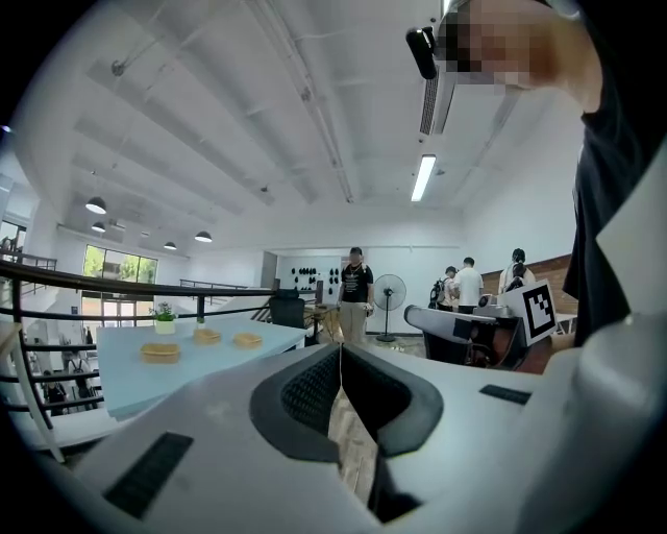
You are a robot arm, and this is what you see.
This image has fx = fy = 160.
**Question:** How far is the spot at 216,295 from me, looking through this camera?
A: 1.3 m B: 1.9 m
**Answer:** A: 1.3 m

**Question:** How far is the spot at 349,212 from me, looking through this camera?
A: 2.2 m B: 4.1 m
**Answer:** B: 4.1 m

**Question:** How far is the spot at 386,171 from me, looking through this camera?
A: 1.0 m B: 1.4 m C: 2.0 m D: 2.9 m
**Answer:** D: 2.9 m

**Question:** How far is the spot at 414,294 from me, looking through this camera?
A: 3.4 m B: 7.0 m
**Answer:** A: 3.4 m

